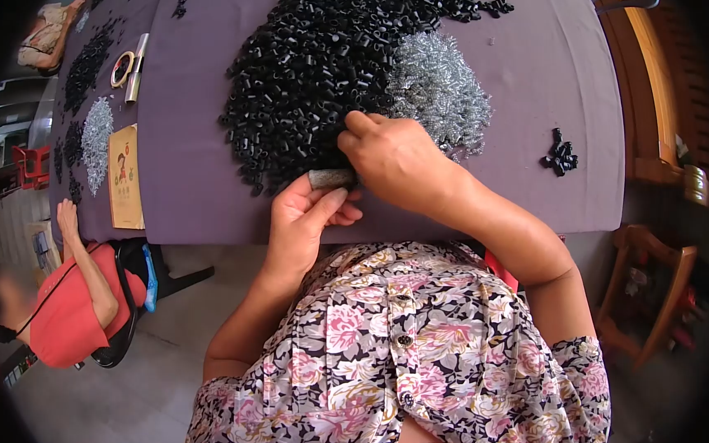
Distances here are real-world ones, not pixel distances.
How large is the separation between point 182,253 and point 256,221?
961mm

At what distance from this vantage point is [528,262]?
0.731ft

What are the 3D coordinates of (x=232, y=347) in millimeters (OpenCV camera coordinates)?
(-161, 165, 275)

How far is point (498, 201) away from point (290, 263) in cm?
22.5

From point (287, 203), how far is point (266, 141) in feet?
0.33

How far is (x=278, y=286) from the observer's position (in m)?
0.26

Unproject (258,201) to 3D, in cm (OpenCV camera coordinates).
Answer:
(-13.1, -2.8, 32.6)

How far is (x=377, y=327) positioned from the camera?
19.2 centimetres

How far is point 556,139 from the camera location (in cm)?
27.1

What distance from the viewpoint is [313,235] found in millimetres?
258

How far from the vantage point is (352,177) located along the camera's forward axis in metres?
0.28

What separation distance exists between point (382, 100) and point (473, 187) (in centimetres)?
13.5

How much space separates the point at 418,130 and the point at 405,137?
1.8cm

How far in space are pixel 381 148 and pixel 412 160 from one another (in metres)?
0.03

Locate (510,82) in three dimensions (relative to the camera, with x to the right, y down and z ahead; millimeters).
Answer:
(212, -192, 259)

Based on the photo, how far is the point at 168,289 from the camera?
2.404ft

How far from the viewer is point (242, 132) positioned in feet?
0.98

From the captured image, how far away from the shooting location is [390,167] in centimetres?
21.9
